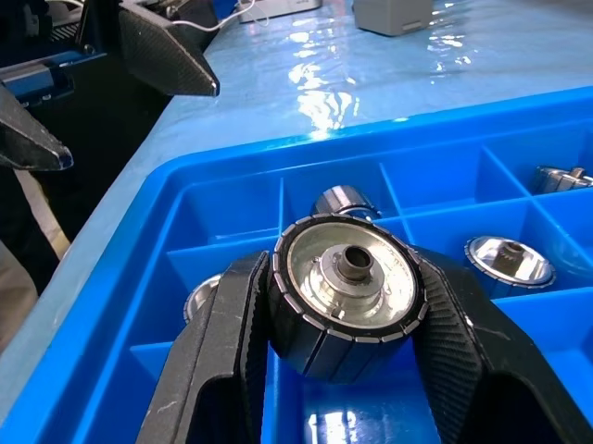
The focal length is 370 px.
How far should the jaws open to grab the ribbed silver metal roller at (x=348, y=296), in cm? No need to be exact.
3 centimeters.
